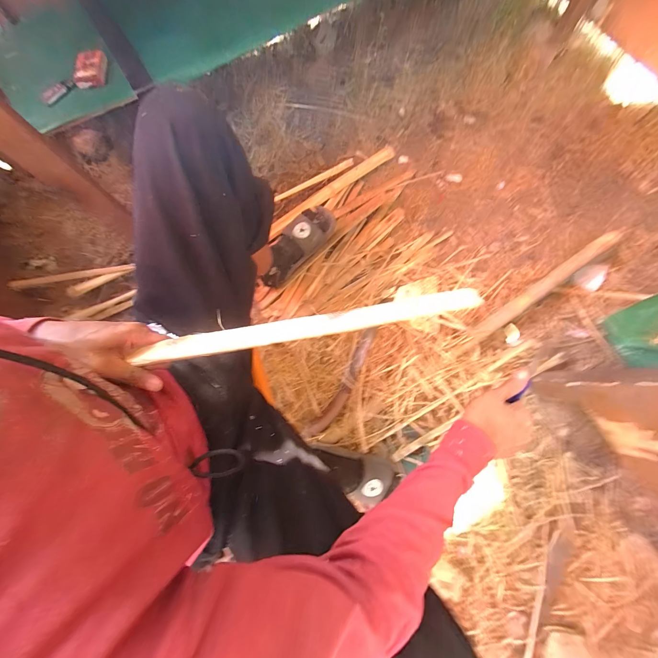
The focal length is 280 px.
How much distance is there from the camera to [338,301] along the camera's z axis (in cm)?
76.7

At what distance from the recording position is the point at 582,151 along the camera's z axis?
0.923 metres

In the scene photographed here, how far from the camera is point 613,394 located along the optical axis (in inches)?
19.70

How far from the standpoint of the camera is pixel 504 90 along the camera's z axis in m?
0.978

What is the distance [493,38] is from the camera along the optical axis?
97.9 cm

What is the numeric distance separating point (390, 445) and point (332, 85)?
3.843 ft

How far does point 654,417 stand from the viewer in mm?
461

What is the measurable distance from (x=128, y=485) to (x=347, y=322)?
22.4 cm

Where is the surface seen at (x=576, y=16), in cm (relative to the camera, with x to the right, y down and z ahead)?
(97.6, -123.3, 109.8)

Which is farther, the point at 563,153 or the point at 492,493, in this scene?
the point at 563,153

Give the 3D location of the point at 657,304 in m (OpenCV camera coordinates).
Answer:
(0.687, -0.052, 0.582)

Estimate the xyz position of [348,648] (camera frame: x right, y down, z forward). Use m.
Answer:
(0.015, 0.242, 0.211)

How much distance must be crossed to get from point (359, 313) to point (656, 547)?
927 millimetres

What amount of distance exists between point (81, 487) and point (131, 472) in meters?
0.048

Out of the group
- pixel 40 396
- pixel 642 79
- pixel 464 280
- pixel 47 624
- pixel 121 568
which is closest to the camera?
pixel 47 624

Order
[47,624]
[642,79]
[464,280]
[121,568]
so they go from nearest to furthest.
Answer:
1. [47,624]
2. [121,568]
3. [464,280]
4. [642,79]

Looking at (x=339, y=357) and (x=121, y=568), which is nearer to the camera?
(x=121, y=568)

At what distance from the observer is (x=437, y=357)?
2.251ft

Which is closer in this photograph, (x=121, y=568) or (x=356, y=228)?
(x=121, y=568)

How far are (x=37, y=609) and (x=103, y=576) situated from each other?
27 millimetres

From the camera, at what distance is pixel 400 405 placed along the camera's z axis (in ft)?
2.197

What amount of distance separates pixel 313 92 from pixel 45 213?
93.1 cm

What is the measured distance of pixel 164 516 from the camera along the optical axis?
0.704ft
